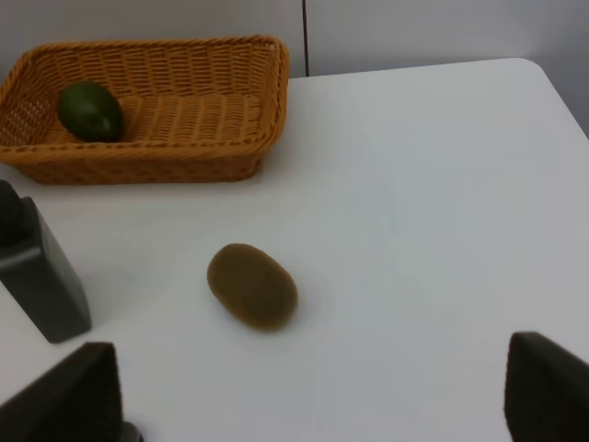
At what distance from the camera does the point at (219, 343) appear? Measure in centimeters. 43.6 cm
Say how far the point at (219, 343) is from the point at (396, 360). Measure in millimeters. 137 mm
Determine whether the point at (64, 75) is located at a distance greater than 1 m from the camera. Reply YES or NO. NO
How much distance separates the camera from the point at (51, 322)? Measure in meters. 0.421 m
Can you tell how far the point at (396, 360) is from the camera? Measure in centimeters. 41.6 cm
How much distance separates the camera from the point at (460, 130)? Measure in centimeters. 60.2 cm
